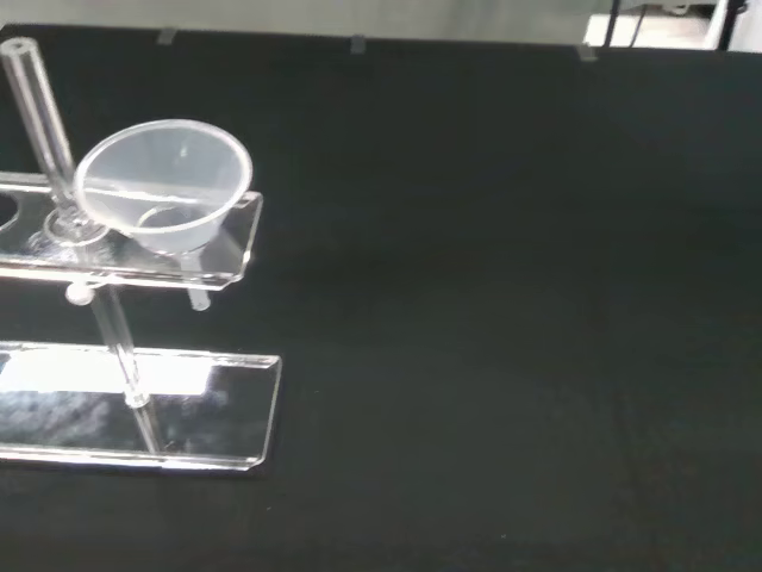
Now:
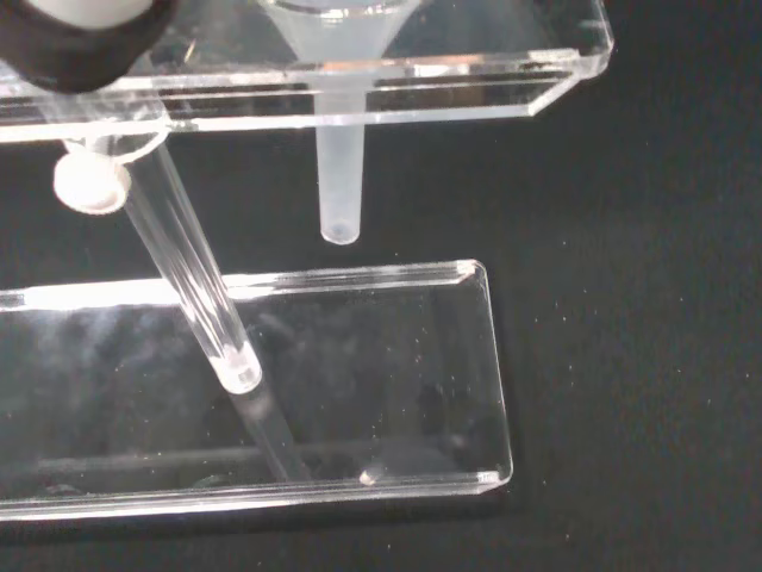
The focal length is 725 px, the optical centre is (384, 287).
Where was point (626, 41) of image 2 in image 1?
[401, 248]
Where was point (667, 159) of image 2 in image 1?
[398, 316]
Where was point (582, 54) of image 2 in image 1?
[234, 274]
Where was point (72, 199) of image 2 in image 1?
[72, 299]
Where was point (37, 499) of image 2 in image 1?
[20, 447]
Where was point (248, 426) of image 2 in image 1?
[137, 423]
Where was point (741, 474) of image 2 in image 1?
[376, 473]
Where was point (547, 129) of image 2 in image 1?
[341, 291]
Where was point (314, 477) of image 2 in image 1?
[164, 450]
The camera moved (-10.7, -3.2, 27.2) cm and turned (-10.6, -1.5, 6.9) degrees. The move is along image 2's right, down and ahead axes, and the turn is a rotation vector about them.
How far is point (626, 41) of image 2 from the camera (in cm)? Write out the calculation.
Same point in image 1: (401, 248)
Lens distortion: small
Corrected for the turn = (401, 248) rotated by (10.6, 1.5, -6.9) degrees = (408, 108)
Disparity in x = 408 - 626 = -218 px
Pixels from centre = 408 - 384 = 24 px
Depth = (focal length * move right - pixels from centre * move ahead) / disparity = (725 * (-10.7) - 24 * 27.2) / (-218) = (-7757.5 - 652.8) / (-218) = -8410.3 / (-218) = 38.6 cm
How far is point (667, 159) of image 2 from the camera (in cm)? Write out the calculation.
Same point in image 1: (398, 316)
Lens distortion: small
Corrected for the turn = (398, 316) rotated by (10.6, 1.5, -6.9) degrees = (413, 178)
Disparity in x = 413 - 667 = -254 px
Pixels from centre = 413 - 384 = 29 px
Depth = (focal length * move right - pixels from centre * move ahead) / disparity = (725 * (-10.7) - 29 * 27.2) / (-254) = (-7757.5 - 788.8) / (-254) = -8546.3 / (-254) = 33.6 cm
